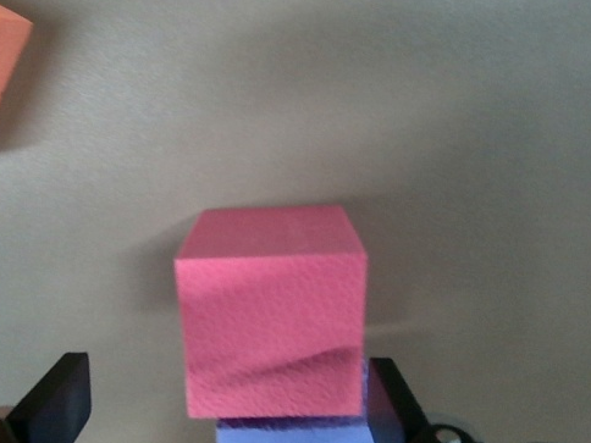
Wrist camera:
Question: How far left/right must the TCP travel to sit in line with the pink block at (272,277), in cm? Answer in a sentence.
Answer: Relative to the jaws, the side-to-side position of the pink block at (272,277) is 1.5 centimeters to the right.

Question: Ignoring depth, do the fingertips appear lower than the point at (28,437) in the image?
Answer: No.

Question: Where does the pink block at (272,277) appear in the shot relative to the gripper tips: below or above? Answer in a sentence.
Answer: The pink block at (272,277) appears above the gripper tips in the shot.

